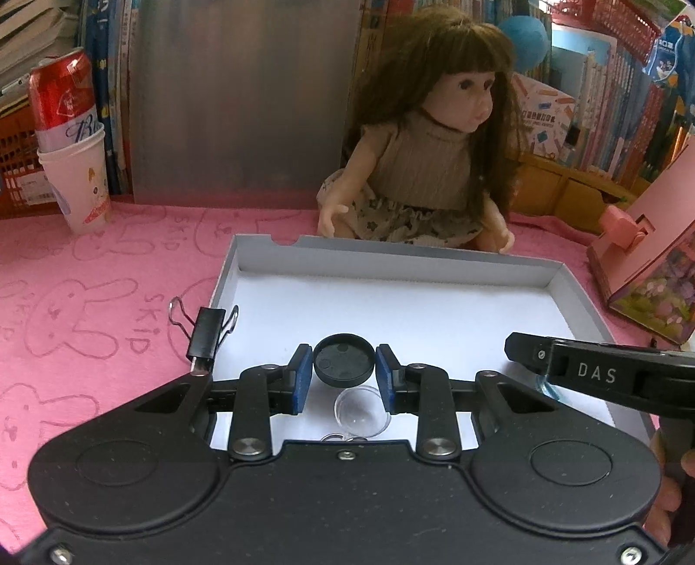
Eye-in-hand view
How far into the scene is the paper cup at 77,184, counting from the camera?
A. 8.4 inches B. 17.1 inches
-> A
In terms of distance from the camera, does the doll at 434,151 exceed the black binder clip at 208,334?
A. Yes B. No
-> A
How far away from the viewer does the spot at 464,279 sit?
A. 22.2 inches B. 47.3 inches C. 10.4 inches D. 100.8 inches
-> C
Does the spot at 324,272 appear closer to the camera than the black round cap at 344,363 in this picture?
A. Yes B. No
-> B
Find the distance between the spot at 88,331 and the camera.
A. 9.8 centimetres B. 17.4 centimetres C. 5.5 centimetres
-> B
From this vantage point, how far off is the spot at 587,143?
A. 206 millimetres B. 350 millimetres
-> B
